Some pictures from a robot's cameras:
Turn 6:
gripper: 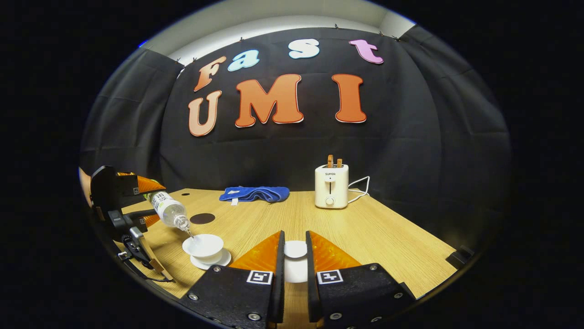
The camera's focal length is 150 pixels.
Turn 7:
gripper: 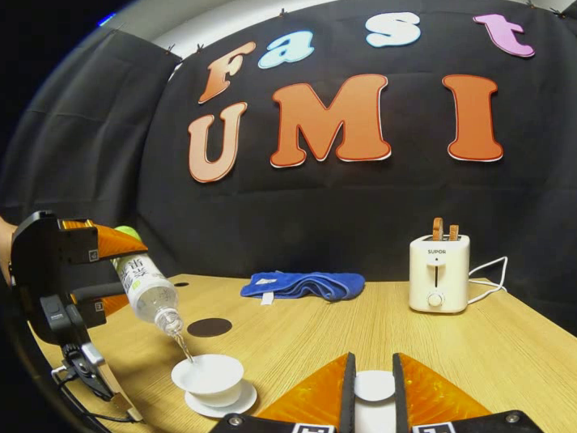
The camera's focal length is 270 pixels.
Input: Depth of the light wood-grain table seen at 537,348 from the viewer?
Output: 18.0 centimeters
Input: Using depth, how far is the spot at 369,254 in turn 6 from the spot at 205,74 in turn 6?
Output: 133.7 centimeters
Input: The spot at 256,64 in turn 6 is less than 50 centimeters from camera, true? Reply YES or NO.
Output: NO
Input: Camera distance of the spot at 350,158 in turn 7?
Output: 68.7 centimeters
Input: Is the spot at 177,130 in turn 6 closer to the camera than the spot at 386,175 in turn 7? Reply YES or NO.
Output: NO
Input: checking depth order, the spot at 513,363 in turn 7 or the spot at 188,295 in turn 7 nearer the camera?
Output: the spot at 513,363 in turn 7
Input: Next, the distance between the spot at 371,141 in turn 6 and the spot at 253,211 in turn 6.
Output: 62.5 centimeters
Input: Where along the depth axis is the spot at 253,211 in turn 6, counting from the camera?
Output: 51.5 centimeters
